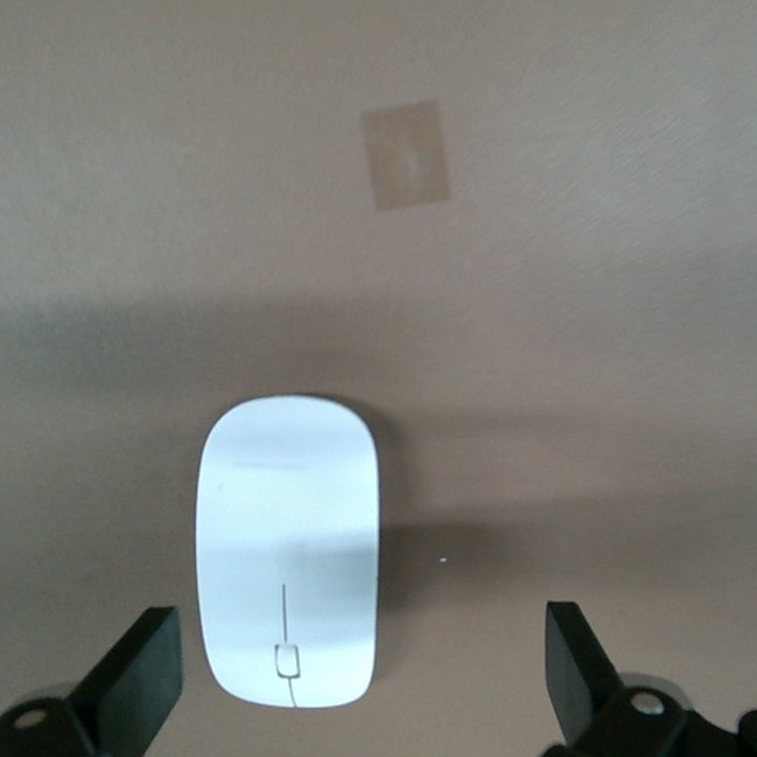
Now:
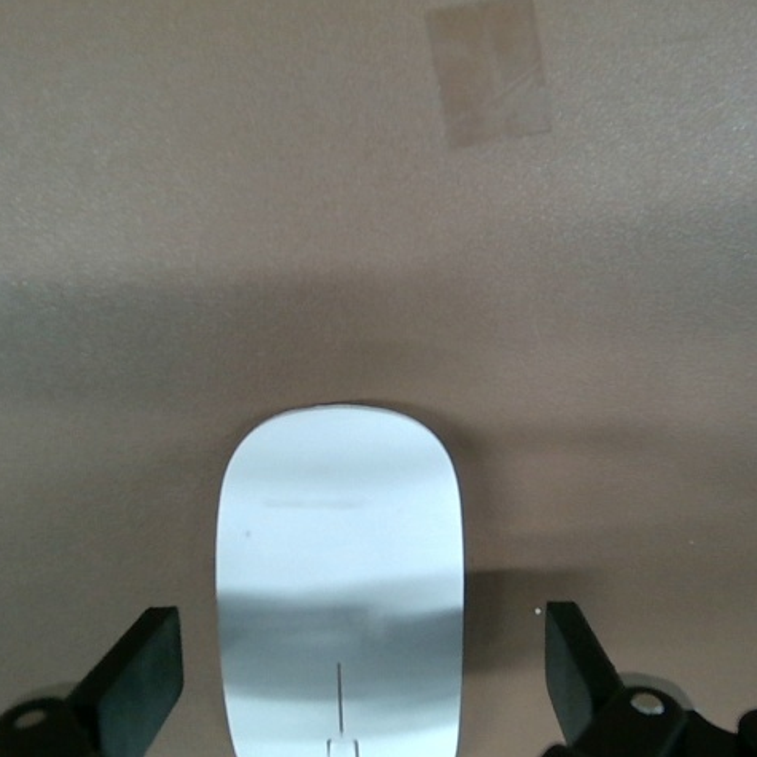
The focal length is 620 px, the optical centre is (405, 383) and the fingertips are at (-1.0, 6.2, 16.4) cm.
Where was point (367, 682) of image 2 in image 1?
[304, 601]
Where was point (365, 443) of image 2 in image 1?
[310, 424]
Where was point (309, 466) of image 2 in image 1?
[268, 439]
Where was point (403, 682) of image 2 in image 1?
[330, 605]
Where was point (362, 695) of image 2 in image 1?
[301, 611]
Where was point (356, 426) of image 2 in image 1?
[304, 411]
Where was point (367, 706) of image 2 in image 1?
[305, 620]
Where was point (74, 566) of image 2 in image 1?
[90, 513]
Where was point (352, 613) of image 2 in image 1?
[295, 547]
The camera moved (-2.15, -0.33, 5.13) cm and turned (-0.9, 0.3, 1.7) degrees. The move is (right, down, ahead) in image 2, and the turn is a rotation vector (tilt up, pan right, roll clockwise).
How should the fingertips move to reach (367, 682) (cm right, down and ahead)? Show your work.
Same point in image 1: (304, 601)
Lens distortion: small
Corrected for the turn = (304, 601) rotated by (0.9, -0.3, -1.7) degrees = (308, 593)
Parallax in y = 593 - 682 = -89 px
Pixels from centre = 593 - 383 = 210 px
Depth = (focal length · move down - pixels from centre · move ahead) / parallax = (620 · (-0.33) - 210 · 5.13) / (-89) = (-204.6 - 1077.3) / (-89) = -1281.9 / (-89) = 14.4 cm
Right of the camera = (x - centre x) · depth / focal length = (367 - 405) · 14.4 / 620 = -0.9 cm
Down from the camera = (y - centre y) · depth / focal length = (682 - 383) · 14.4 / 620 = 6.9 cm
From the fingertips = (right, down, depth) - fingertips = (-0.9, 6.9, 14.4) - (-1.0, 6.2, 16.4) = (0.1, 0.7, -2.0) cm
Between the fingers? yes
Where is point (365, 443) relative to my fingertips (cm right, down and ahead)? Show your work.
Same point in image 1: (310, 424)
Lens distortion: small
Corrected for the turn = (310, 424) rotated by (0.9, -0.3, -1.7) degrees = (308, 417)
Parallax in x = 308 - 365 = -57 px
Pixels from centre = 308 - 405 = -97 px
Depth = (focal length · move right - pixels from centre · move ahead) / parallax = (620 · (-2.15) - (-97) · 5.13) / (-57) = (-1333 - (-497.61)) / (-57) = -835.39 / (-57) = 14.7 cm
Right of the camera = (x - centre x) · depth / focal length = (365 - 405) · 14.7 / 620 = -0.9 cm
Down from the camera = (y - centre y) · depth / focal length = (443 - 383) · 14.7 / 620 = 1.4 cm
From the fingertips = (right, down, depth) - fingertips = (-0.9, 1.4, 14.7) - (-1.0, 6.2, 16.4) = (0.1, -4.8, -1.7) cm
Between the fingers? no
